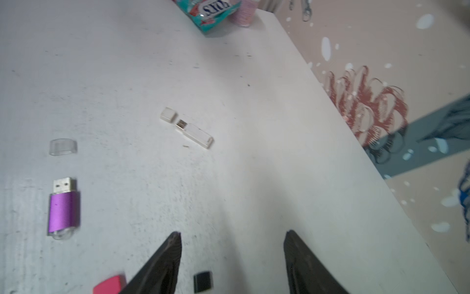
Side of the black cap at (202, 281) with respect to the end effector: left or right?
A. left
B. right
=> A
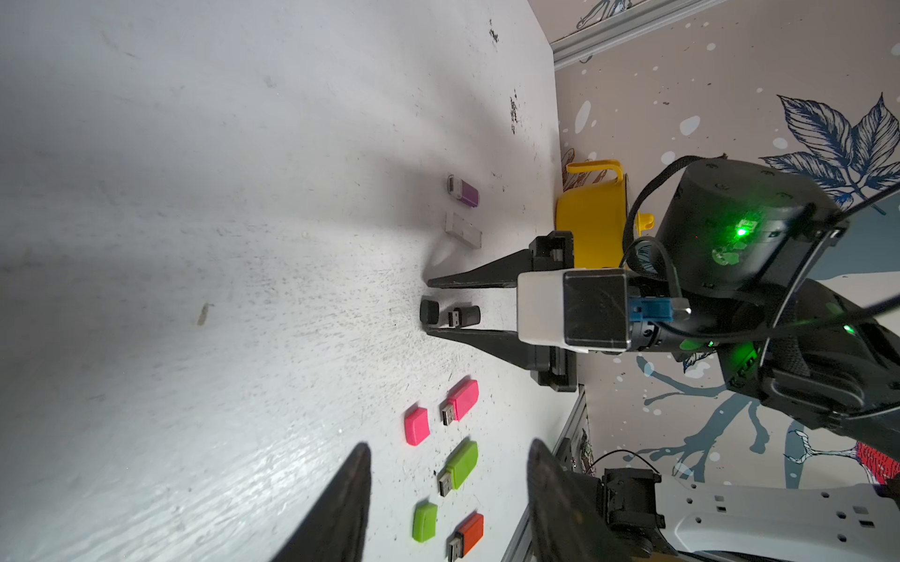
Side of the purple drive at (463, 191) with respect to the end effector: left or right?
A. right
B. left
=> A
